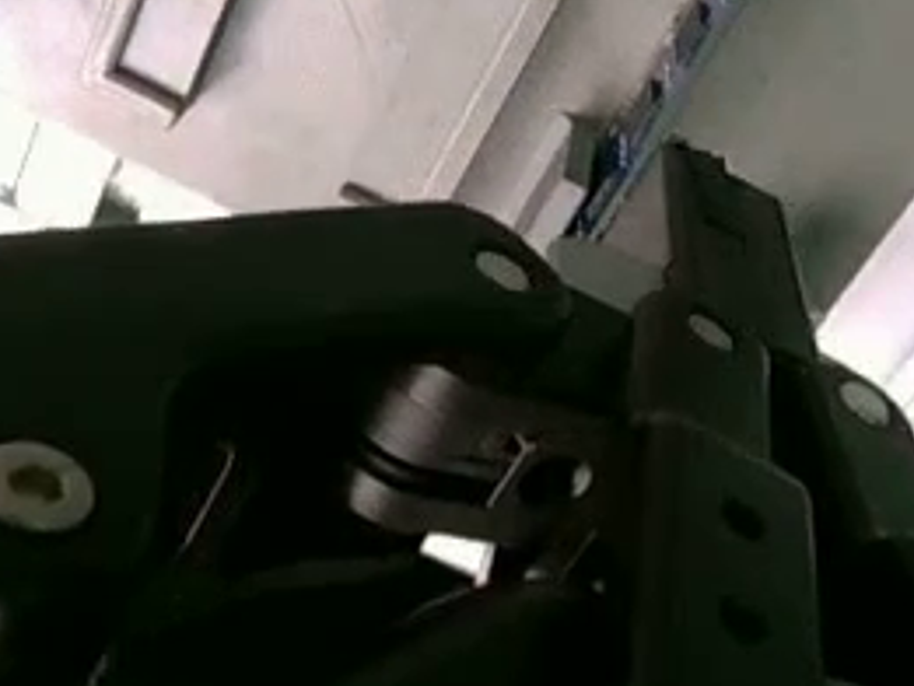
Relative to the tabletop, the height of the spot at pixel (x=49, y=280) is 6 inches.
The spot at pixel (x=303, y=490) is 6 inches above the tabletop.
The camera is 9 inches above the tabletop.
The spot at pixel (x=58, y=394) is 6 inches above the tabletop.
